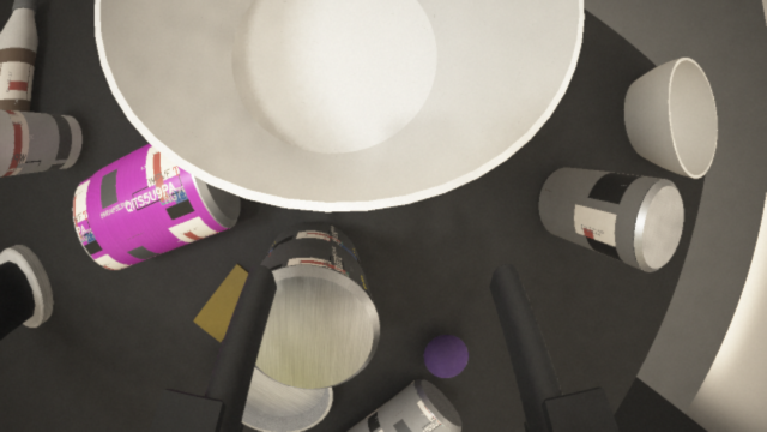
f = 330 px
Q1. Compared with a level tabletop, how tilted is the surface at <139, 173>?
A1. 27 deg

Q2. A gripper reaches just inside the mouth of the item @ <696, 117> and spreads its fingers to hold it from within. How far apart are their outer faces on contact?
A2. 12.0cm

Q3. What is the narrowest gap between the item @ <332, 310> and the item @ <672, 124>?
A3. 29.8cm

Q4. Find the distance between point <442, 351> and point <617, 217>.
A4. 17.2cm

